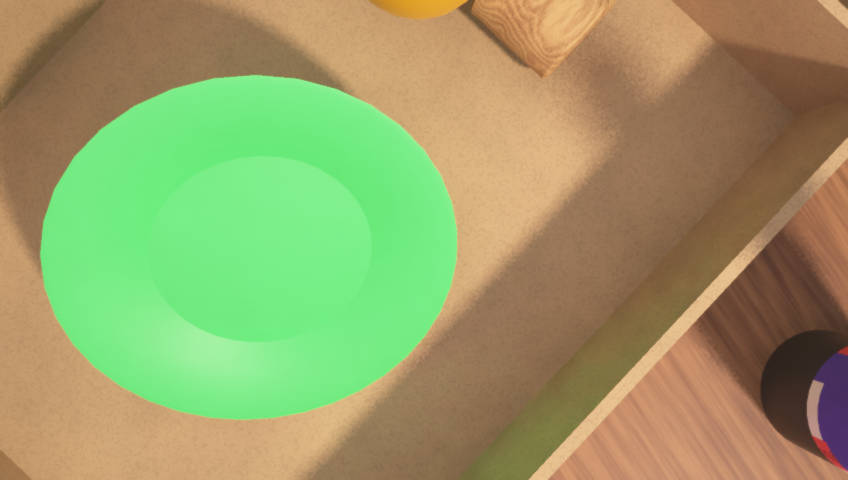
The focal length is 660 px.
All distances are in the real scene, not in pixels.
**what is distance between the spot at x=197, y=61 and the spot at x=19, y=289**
14.3 centimeters

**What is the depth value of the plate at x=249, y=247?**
28.3 centimeters

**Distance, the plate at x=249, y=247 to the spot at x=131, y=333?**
6.2 centimeters

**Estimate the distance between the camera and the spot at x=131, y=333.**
28.2 centimeters

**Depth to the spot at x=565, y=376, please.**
30.9 centimeters

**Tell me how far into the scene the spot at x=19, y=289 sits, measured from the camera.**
32.4 centimeters

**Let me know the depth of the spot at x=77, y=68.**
32.6 centimeters

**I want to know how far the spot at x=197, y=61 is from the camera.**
32.6 centimeters

